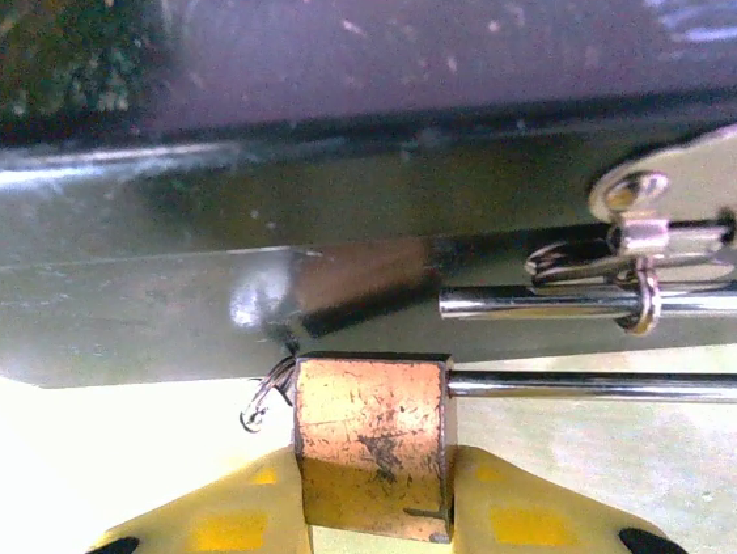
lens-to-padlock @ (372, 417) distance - 0.084 m
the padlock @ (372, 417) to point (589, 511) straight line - 0.034 m
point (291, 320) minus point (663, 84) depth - 0.044 m
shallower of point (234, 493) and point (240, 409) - Point (234, 493)
